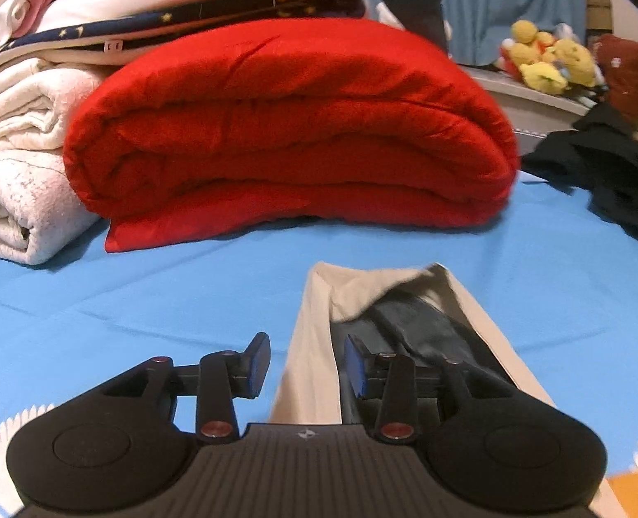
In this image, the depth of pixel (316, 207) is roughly 34.7cm.
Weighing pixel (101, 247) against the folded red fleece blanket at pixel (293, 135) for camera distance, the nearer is the folded red fleece blanket at pixel (293, 135).
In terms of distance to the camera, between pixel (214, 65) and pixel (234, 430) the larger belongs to pixel (214, 65).
